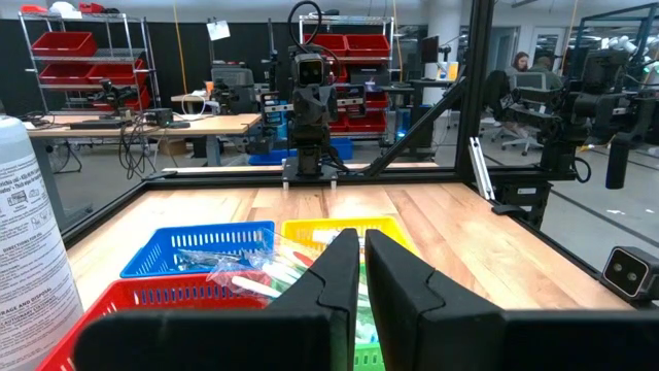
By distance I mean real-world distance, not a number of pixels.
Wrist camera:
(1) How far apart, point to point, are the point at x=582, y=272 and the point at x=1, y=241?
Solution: The estimated distance from the point at x=1, y=241 to the point at x=582, y=272 is 588 millimetres.
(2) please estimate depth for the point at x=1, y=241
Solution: Looking through the camera, the point at x=1, y=241 is about 226 millimetres away.
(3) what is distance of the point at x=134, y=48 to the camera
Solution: The point at x=134, y=48 appears at a camera distance of 3211 millimetres.
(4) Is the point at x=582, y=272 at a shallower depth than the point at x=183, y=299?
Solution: No.
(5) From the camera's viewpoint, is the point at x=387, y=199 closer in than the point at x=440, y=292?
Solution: No.
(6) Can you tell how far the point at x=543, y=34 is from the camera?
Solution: The scene depth at the point at x=543, y=34 is 3760 millimetres.
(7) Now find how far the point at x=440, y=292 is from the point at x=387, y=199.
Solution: Measured point to point, the point at x=387, y=199 and the point at x=440, y=292 are 612 millimetres apart.
